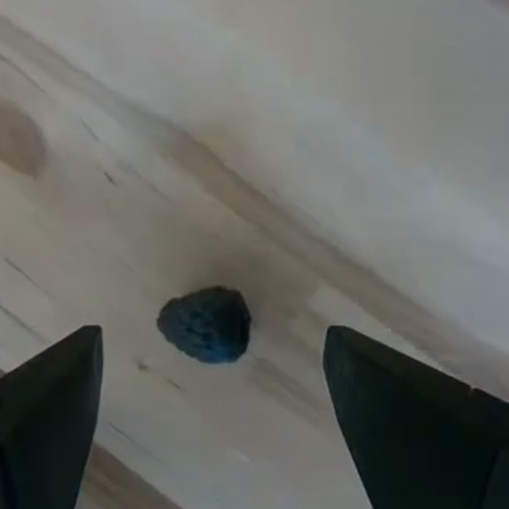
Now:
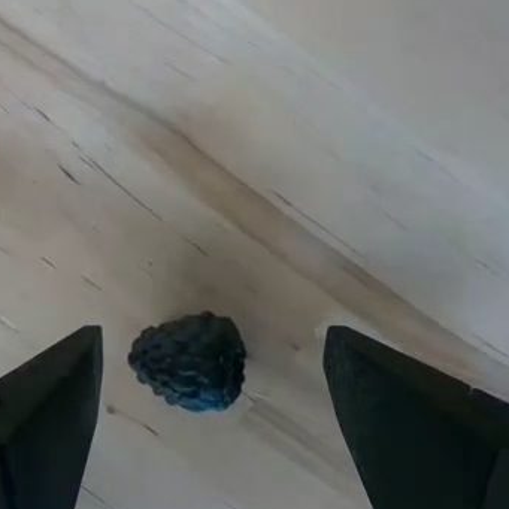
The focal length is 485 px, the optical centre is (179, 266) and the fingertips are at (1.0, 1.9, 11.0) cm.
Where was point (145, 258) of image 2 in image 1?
[169, 244]
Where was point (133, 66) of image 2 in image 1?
[158, 90]
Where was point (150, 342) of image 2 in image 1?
[173, 310]
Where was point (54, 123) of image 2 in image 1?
[97, 136]
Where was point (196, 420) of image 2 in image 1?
[211, 371]
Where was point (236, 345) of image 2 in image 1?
[243, 313]
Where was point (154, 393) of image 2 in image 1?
[178, 349]
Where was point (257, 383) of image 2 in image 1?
[259, 344]
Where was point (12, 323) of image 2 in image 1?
[60, 297]
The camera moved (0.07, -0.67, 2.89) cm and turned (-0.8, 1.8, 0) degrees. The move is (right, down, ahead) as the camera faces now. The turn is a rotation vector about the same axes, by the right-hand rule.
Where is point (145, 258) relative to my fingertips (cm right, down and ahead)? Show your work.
Match in image 1: (169, 244)
Lens distortion: small
With the camera's turn undone = (169, 244) rotated by (0.8, -1.8, 0) degrees = (154, 237)
Parallax in y = 237 − 258 = -21 px
Pixels from centre = 237 − 266 = -29 px
Depth = (focal length × move down − pixels from centre × move ahead) ÷ parallax = (485 × (-0.67) − (-29) × 2.89) ÷ (-21) = (-324.95 − (-83.81)) ÷ (-21) = -241.14 ÷ (-21) = 11.5 cm
Right of the camera = (x − centre x) × depth ÷ focal length = (145 − 179) × 11.5 ÷ 485 = -0.8 cm
Down from the camera = (y − centre y) × depth ÷ focal length = (258 − 266) × 11.5 ÷ 485 = -0.2 cm
Offset = (right, down, depth) − fingertips = (-0.8, -0.2, 11.5) − (1.0, 1.9, 11.0) = (-1.8, -2.1, 0.5) cm
If I closed now, would that point be between the fingertips? maybe
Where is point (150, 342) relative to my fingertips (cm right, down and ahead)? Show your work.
Match in image 1: (173, 310)
Lens distortion: small
With the camera's turn undone = (173, 310) rotated by (0.8, -1.8, 0) degrees = (158, 303)
Parallax in y = 303 − 342 = -39 px
Pixels from centre = 303 − 266 = 37 px
Depth = (focal length × move down − pixels from centre × move ahead) ÷ parallax = (485 × (-0.67) − 37 × 2.89) ÷ (-39) = (-324.95 − 106.93) ÷ (-39) = -431.88 ÷ (-39) = 11.1 cm
Right of the camera = (x − centre x) × depth ÷ focal length = (150 − 179) × 11.1 ÷ 485 = -0.7 cm
Down from the camera = (y − centre y) × depth ÷ focal length = (342 − 266) × 11.1 ÷ 485 = 1.7 cm
Offset = (right, down, depth) − fingertips = (-0.7, 1.7, 11.1) − (1.0, 1.9, 11.0) = (-1.7, -0.2, 0.1) cm
If I closed now, would that point be between the fingertips? yes
